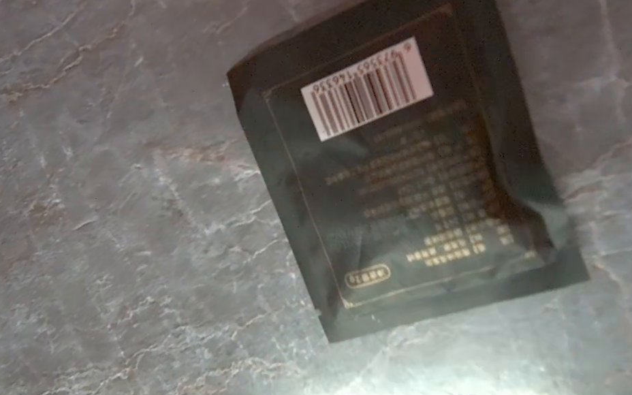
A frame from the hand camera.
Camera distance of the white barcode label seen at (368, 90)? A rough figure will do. approximately 136 mm
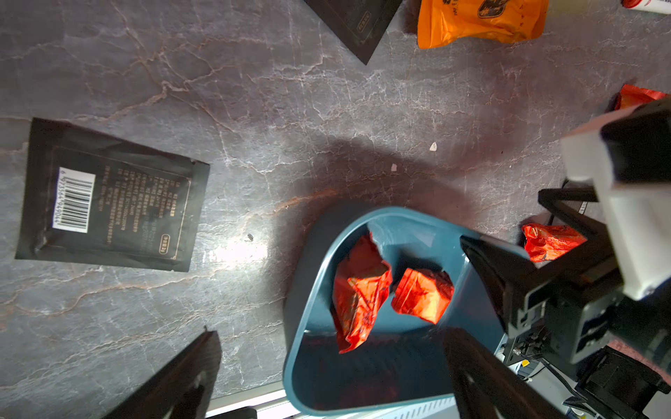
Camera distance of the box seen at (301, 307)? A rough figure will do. approximately 156 mm
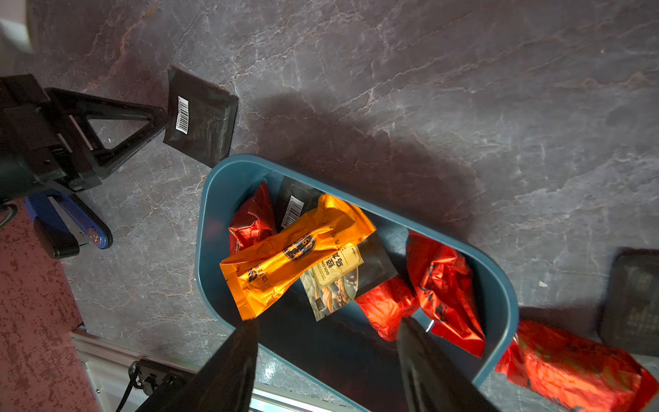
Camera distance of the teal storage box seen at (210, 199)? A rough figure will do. approximately 202 mm
